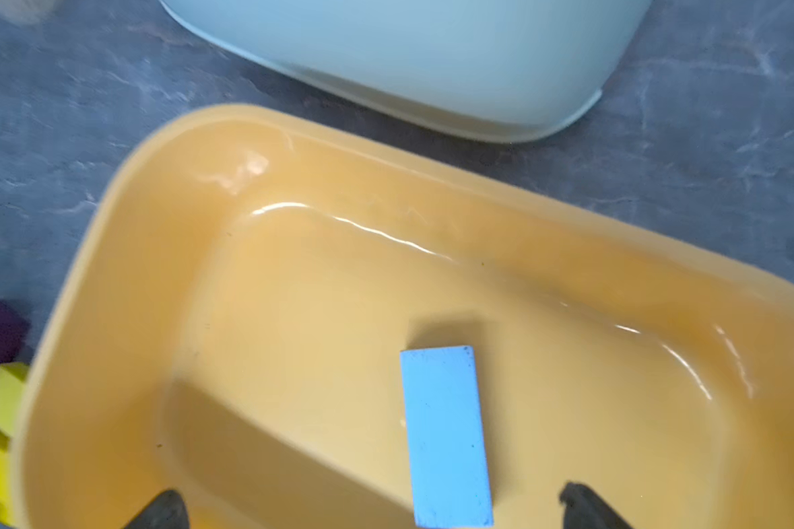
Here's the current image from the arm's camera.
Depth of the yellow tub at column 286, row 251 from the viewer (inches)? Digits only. 8.2
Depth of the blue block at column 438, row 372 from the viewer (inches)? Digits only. 6.8
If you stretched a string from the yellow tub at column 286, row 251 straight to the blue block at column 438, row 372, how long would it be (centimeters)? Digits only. 8.6
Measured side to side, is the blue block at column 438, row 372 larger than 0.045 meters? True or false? false
